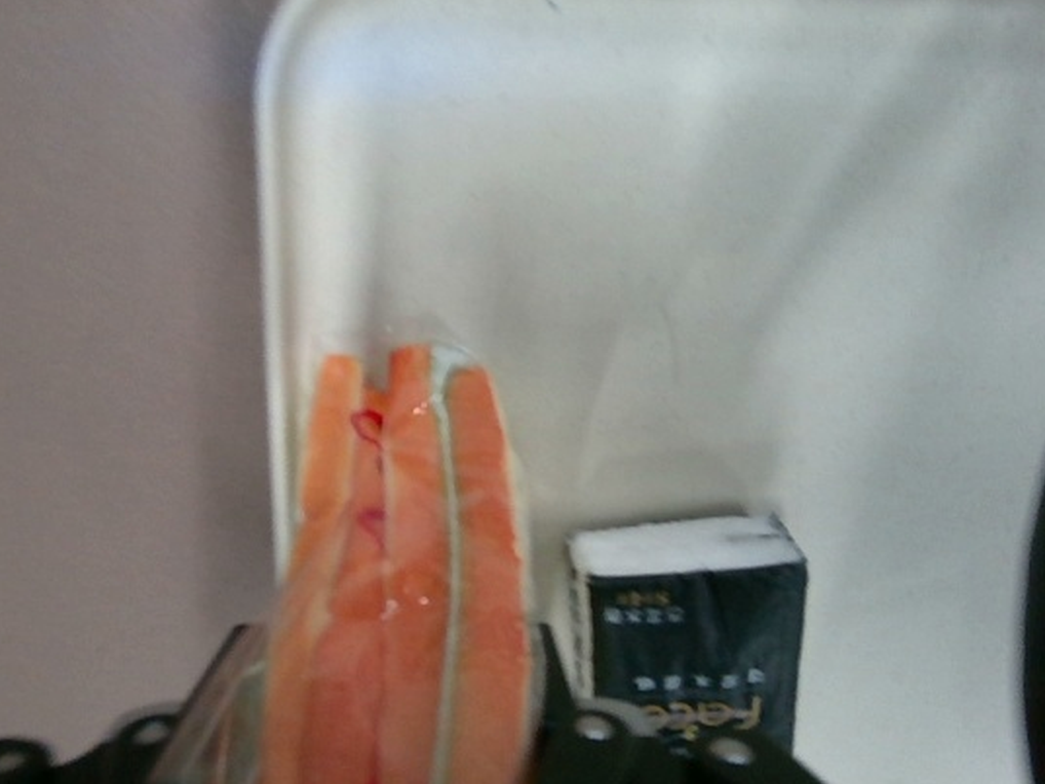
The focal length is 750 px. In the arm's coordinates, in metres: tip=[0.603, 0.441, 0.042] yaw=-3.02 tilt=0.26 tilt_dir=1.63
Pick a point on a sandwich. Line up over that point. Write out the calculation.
Sandwich: pixel (398, 589)
Going straight down, the gripper lands at: (411, 529)
Offset right in the picture ≈ 0.003 m
Offset up in the picture ≈ 0.031 m (measured parallel to the ground, though from here the point appears below the landing spot)
Picture right, in the arm's axes = (cos(yaw), sin(yaw)) = (cos(-3.02), sin(-3.02)) = (-0.993, -0.121)
Picture up, in the arm's axes = (-sin(yaw), cos(yaw)) = (0.121, -0.993)
Move = offset right × picture right + offset up × picture up = 0.003 × (-0.993, -0.121) + 0.031 × (0.121, -0.993) = (0.001, -0.031) m
New position = tip + move = (0.603, 0.441) + (0.001, -0.031) = (0.604, 0.410) m
Distance to move = √(0.001² + (-0.031)²) = 0.031 m
Lined up already (within 0.02 m)? 0.031 ≥ 0.02, so no
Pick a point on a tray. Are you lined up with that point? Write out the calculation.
Tray: pixel (632, 162)
Going straight down, the gripper lands at: (411, 529)
Offset right in the picture ≈ 0.052 m
Offset up in the picture ≈ 0.092 m
Picture right, in the arm's axes = (cos(yaw), sin(yaw)) = (cos(-3.02), sin(-3.02)) = (-0.993, -0.121)
Picture up, in the arm's axes = (-sin(yaw), cos(yaw)) = (0.121, -0.993)
Move = offset right × picture right + offset up × picture up = 0.052 × (-0.993, -0.121) + 0.092 × (0.121, -0.993) = (-0.041, -0.098) m
New position = tip + move = (0.603, 0.441) + (-0.041, -0.098) = (0.562, 0.343) m
Distance to move = √((-0.041)² + (-0.098)²) = 0.106 m
Lined up (within 0.02 m)? 0.106 ≥ 0.02, so no
